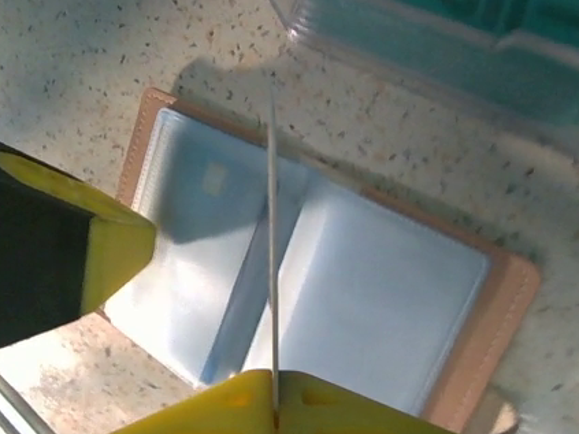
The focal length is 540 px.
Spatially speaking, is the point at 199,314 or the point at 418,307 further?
the point at 199,314

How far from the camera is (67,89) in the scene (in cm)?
24.4

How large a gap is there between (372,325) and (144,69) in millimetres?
139

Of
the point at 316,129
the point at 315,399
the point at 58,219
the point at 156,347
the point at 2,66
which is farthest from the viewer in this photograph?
the point at 2,66

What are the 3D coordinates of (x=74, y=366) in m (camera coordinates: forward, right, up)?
(0.258, -0.105, -0.073)

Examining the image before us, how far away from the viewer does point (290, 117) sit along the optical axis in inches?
7.50

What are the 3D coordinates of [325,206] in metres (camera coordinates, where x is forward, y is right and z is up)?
(0.175, 0.011, 0.004)

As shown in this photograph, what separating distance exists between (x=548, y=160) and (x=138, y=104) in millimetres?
157

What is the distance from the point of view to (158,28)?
0.21 meters

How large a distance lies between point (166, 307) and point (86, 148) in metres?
0.09

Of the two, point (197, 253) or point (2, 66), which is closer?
point (197, 253)

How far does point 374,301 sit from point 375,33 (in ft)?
0.26

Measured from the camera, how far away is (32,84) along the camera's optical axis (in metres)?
0.26

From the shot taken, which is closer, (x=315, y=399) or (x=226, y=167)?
(x=315, y=399)

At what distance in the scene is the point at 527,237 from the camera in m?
0.16

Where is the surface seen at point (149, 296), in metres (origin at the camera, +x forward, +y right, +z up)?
(0.214, -0.056, -0.032)

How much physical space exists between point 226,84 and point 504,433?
0.15 metres

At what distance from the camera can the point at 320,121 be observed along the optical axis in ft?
0.61

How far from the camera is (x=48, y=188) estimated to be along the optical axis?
171mm

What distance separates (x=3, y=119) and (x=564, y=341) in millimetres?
267

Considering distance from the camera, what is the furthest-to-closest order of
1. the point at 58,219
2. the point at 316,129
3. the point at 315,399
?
the point at 316,129
the point at 58,219
the point at 315,399

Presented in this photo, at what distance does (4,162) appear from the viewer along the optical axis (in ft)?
0.56

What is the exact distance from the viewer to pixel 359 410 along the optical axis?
0.07m
